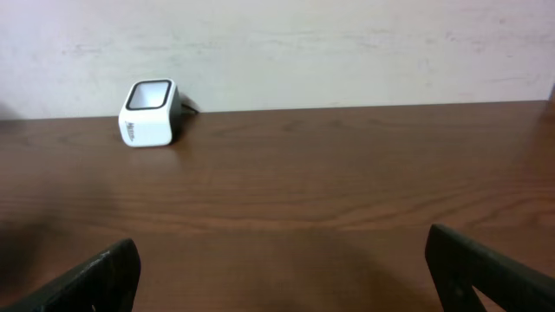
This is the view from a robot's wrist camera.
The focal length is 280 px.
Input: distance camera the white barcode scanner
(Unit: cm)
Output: 47.0
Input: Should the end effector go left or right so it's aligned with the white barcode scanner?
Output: left
